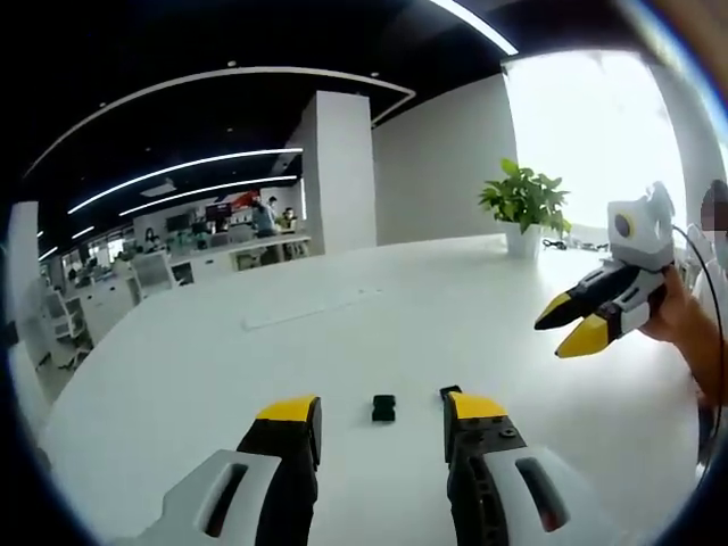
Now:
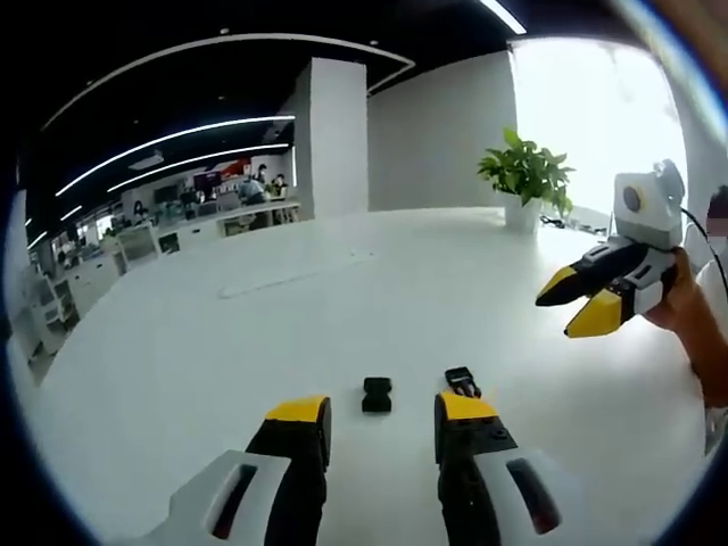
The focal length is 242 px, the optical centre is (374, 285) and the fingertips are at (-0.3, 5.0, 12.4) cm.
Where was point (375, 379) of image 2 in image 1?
[382, 396]
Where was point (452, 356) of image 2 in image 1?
[449, 378]
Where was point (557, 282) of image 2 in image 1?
[554, 308]
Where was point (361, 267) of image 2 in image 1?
[371, 300]
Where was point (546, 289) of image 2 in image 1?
[544, 314]
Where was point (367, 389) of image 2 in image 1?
[376, 404]
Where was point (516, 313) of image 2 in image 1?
[517, 337]
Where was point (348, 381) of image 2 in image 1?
[360, 399]
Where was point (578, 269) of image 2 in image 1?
[572, 295]
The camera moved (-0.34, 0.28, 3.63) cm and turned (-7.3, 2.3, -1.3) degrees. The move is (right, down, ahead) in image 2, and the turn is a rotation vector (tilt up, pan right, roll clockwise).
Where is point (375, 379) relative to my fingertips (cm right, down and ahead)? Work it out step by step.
In image 1: (382, 396)
Lens distortion: too large to triangulate
Estimated depth ≈ 15.6 cm
Right of the camera ≈ 0.0 cm
Down from the camera ≈ 6.4 cm
From the fingertips = (right, down, depth) - fingertips = (0.0, 6.4, 15.6) - (-0.3, 5.0, 12.4) = (0.3, 1.4, 3.2) cm
Between the fingers? no
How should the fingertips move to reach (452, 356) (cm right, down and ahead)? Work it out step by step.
In image 1: (449, 378)
Lens distortion: too large to triangulate
Estimated depth ≈ 18.5 cm
Right of the camera ≈ 6.3 cm
Down from the camera ≈ 5.8 cm
From the fingertips = (right, down, depth) - fingertips = (6.3, 5.8, 18.5) - (-0.3, 5.0, 12.4) = (6.6, 0.8, 6.1) cm
Between the fingers? no
